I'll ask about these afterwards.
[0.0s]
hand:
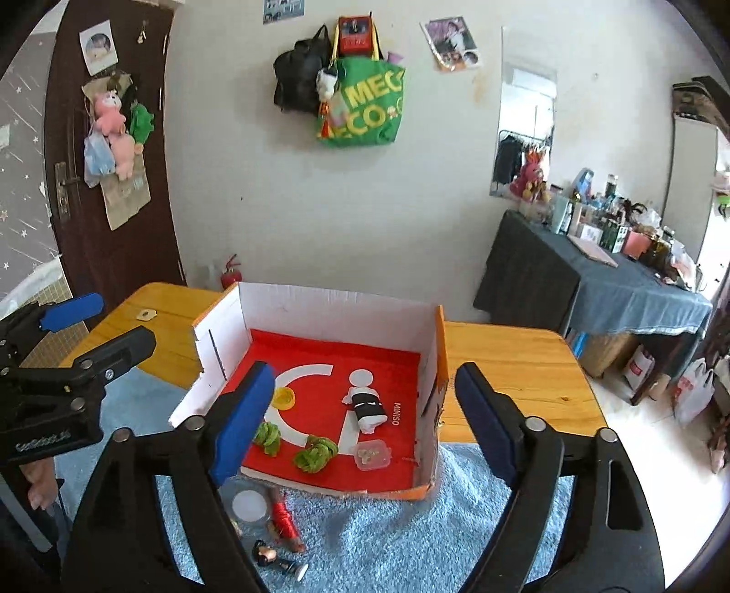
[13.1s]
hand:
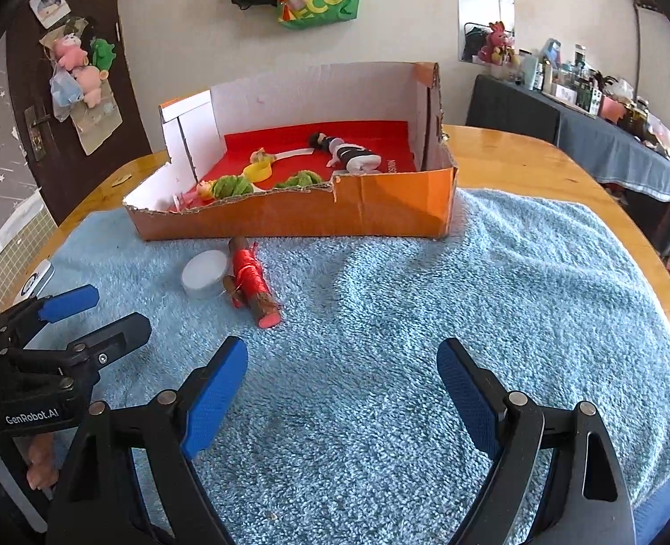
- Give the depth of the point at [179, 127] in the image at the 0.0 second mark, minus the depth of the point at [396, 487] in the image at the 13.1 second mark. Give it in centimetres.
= 99.1
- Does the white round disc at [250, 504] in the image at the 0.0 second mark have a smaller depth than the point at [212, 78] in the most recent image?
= yes
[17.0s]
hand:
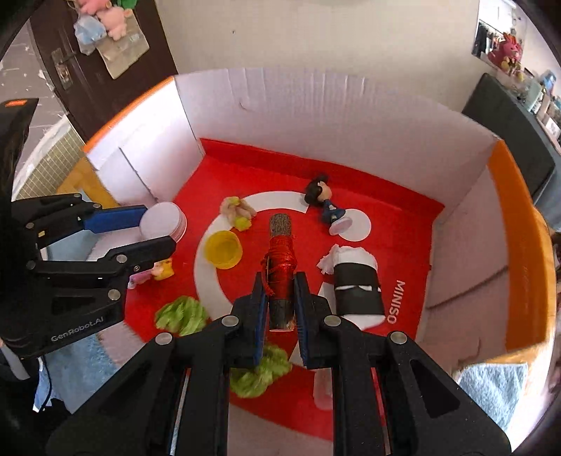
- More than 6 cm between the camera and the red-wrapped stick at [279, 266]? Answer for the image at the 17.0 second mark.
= yes
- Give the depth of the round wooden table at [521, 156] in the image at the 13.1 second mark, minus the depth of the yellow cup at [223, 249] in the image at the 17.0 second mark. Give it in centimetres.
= 13.4
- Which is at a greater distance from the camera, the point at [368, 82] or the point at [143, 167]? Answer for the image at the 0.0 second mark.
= point at [143, 167]
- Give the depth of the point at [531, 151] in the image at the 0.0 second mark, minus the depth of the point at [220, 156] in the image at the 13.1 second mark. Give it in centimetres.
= 65.6
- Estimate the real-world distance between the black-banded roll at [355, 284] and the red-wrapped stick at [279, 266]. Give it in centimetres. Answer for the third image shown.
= 4.8
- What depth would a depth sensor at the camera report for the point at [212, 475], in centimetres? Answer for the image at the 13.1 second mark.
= 9.0
